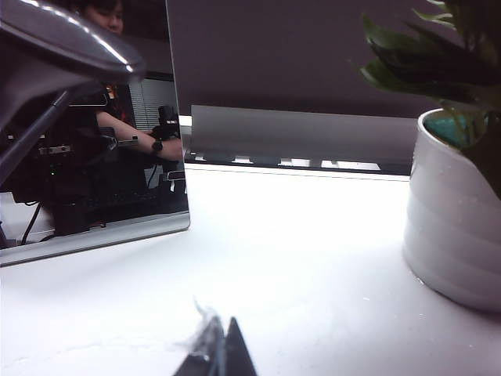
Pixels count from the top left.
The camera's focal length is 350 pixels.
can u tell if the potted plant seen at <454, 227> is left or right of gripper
Right, no doubt.
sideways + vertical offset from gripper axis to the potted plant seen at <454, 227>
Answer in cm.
It's 15.8cm right and 7.8cm down in the gripper's frame.
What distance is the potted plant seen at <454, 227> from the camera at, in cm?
Depth: 27.2cm.
